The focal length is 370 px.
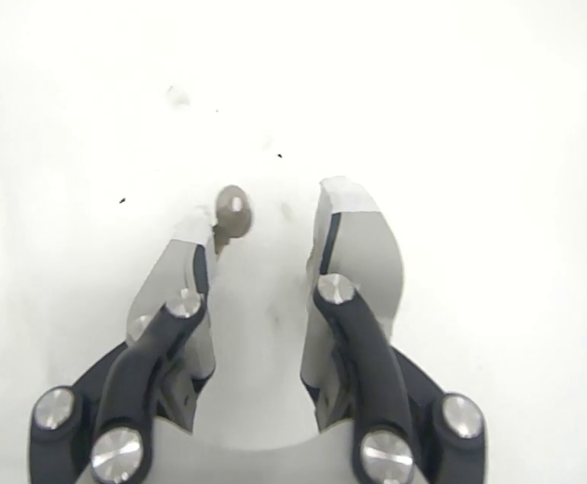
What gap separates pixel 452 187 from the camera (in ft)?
0.641

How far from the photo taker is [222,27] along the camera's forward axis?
19.0 cm

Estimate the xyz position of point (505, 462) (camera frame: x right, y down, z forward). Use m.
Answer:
(0.094, 0.098, 0.176)

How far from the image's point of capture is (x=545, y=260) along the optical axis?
0.197 m

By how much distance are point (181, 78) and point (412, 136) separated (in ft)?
0.417

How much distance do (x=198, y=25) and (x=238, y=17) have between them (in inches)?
0.94

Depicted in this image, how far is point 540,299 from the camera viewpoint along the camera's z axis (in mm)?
192

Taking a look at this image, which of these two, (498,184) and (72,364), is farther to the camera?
(498,184)

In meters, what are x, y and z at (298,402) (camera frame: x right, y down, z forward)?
(0.003, 0.069, 0.164)

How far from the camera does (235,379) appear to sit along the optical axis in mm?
162

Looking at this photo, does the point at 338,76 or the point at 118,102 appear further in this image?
the point at 338,76

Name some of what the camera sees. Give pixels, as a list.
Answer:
- small grey key (231, 216)

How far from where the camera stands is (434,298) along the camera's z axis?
18.3 centimetres

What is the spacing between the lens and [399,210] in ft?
0.617

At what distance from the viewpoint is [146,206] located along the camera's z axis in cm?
16.7

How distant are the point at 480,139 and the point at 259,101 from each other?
0.120m

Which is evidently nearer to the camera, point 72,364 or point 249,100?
point 72,364
